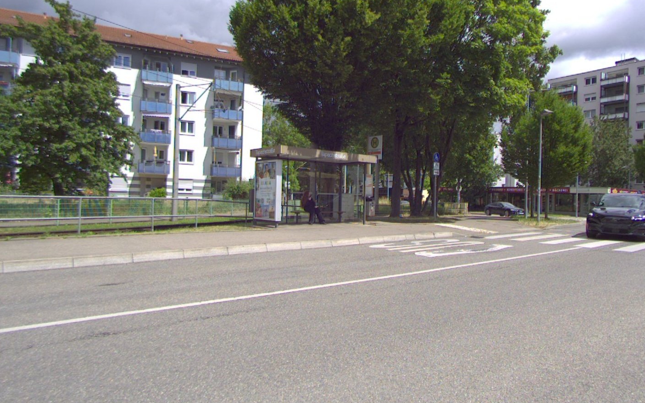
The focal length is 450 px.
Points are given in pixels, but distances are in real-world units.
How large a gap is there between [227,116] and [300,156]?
29428 millimetres

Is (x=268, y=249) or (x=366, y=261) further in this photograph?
(x=268, y=249)

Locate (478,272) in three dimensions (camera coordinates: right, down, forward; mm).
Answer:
(2768, 1208, 8038)

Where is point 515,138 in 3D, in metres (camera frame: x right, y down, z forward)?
(11.16, -3.52, 25.95)

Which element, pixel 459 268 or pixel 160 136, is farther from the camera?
pixel 160 136

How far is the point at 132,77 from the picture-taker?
41269 mm

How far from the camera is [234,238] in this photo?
10713 mm

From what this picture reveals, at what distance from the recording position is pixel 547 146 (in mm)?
25203

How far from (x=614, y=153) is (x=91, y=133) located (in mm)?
71306

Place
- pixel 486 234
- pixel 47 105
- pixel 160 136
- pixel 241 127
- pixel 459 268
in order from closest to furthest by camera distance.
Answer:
pixel 459 268, pixel 486 234, pixel 47 105, pixel 160 136, pixel 241 127

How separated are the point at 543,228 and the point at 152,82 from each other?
37.1 m

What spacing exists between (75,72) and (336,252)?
17.6 m

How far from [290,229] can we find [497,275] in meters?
6.49

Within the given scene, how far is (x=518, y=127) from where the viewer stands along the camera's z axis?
2514 cm

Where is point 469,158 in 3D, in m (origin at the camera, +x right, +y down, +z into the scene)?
(11.73, -3.27, 36.02)

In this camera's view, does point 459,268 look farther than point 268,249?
No

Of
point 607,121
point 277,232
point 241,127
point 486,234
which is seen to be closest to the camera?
point 277,232

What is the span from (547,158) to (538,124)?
6.38ft

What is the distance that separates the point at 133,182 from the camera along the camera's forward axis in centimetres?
4163

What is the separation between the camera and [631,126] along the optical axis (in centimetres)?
7135

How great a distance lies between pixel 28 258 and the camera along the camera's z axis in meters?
7.52

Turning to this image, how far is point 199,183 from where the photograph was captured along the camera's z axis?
145 feet

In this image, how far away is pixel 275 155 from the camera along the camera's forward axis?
14.2 metres
